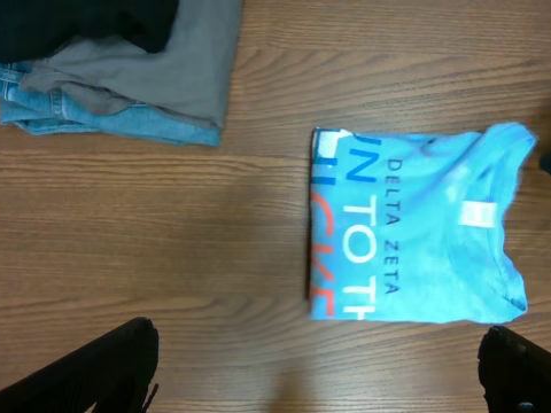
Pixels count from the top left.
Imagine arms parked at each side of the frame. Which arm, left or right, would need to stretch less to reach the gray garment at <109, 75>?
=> left
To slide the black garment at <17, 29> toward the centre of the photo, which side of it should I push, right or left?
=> left
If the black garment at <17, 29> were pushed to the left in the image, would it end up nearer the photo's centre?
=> no
